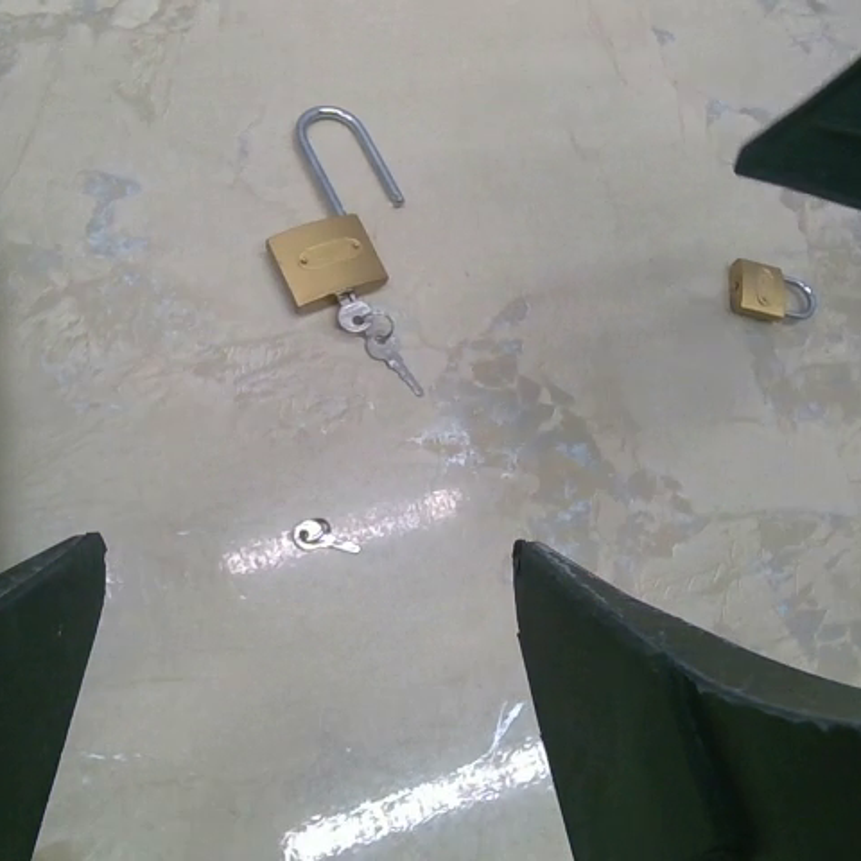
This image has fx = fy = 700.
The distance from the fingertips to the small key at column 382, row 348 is 25.9 centimetres.
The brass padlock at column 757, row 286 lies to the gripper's right.
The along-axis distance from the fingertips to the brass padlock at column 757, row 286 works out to 28.4 centimetres.
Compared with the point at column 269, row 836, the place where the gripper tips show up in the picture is higher.
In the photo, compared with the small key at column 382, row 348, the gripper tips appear lower.
